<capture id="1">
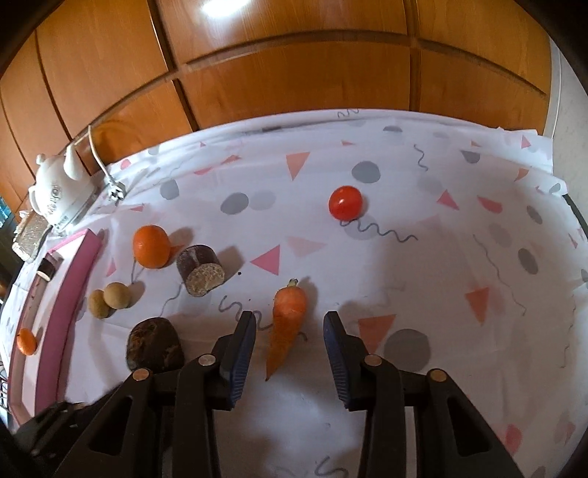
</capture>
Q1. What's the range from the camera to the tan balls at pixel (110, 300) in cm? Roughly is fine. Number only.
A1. 15

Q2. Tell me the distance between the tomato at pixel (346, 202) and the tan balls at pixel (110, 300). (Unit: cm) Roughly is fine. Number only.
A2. 22

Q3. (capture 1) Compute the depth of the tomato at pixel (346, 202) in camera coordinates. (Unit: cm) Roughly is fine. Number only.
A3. 18

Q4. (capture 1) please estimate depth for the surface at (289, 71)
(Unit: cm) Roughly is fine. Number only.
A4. 26

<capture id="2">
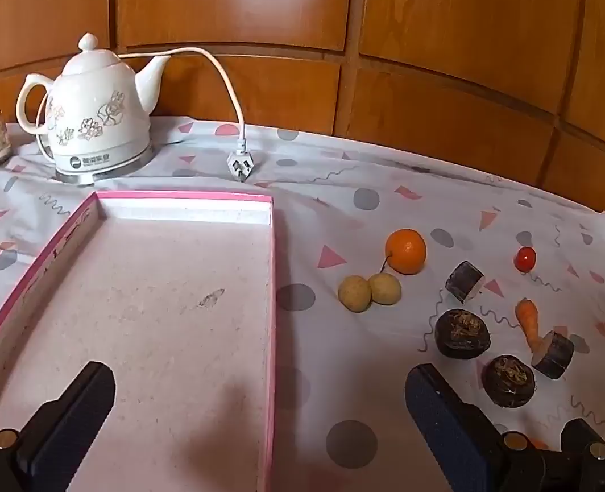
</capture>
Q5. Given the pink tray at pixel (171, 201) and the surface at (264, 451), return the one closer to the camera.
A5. surface at (264, 451)

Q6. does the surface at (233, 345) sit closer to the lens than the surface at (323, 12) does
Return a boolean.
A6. True

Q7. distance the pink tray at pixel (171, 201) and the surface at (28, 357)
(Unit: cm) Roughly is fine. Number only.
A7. 20

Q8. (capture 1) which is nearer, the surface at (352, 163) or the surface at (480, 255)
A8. surface at (480, 255)

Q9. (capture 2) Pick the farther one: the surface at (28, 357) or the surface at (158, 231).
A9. surface at (158, 231)

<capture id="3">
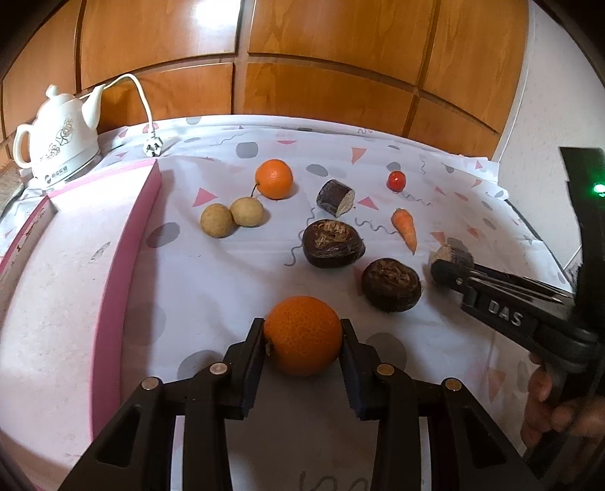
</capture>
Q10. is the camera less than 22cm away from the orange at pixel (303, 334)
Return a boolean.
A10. True

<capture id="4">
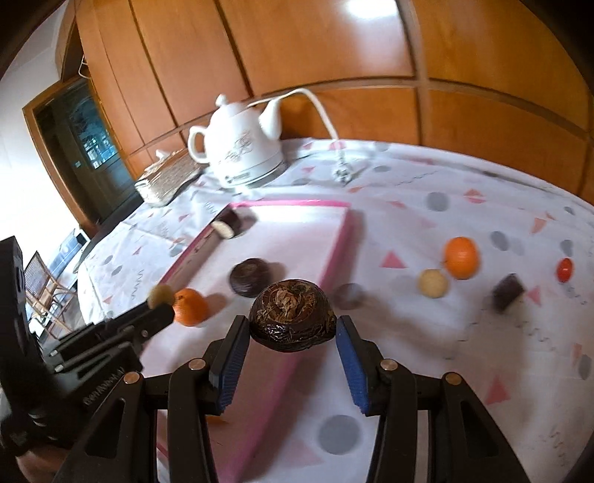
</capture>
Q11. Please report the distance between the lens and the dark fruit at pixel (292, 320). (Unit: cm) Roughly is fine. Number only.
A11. 11

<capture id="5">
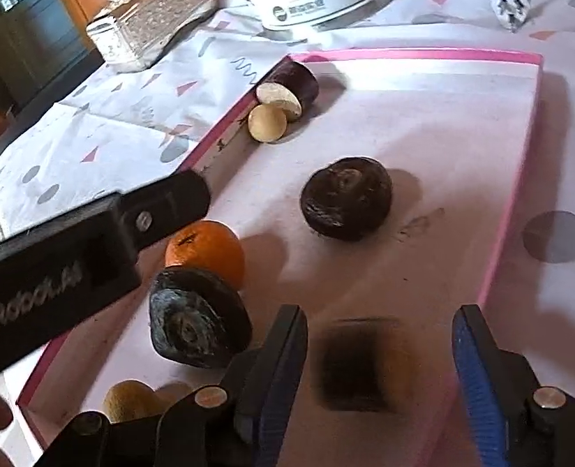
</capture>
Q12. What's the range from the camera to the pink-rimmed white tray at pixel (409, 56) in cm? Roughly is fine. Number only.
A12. 25

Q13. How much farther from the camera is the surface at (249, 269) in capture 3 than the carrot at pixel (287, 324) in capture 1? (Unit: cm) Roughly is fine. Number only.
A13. 3

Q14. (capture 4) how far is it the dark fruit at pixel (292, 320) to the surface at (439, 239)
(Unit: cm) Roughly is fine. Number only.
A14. 21

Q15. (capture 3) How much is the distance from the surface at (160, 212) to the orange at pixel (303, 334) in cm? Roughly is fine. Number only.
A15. 18

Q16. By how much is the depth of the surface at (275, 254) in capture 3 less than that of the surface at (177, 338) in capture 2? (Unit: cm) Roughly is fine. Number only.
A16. 4

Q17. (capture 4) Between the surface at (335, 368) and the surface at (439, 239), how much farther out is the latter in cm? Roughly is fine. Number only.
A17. 6

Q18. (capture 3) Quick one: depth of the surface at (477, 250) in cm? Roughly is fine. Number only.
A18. 24

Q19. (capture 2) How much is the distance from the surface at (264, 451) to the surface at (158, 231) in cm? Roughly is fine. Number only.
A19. 24

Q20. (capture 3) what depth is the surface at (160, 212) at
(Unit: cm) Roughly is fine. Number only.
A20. 19

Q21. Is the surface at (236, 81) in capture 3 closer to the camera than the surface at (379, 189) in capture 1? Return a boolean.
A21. False

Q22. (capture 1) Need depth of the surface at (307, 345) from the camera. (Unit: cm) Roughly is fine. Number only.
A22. 13

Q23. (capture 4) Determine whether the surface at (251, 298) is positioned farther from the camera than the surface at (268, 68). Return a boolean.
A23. False

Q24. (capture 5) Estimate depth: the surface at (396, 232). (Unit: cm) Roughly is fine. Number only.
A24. 20

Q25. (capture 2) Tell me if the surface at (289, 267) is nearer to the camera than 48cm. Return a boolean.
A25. True

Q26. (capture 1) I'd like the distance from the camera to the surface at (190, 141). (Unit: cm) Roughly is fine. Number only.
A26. 34

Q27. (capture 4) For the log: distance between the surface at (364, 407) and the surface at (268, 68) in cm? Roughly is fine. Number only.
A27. 57

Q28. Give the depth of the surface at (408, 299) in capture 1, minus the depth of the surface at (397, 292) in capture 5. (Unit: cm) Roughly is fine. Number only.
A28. -4

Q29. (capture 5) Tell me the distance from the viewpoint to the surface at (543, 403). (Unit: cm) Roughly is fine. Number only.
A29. 7

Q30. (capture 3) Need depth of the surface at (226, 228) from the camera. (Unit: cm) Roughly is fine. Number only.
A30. 18

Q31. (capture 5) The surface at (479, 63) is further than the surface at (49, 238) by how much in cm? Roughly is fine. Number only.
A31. 15

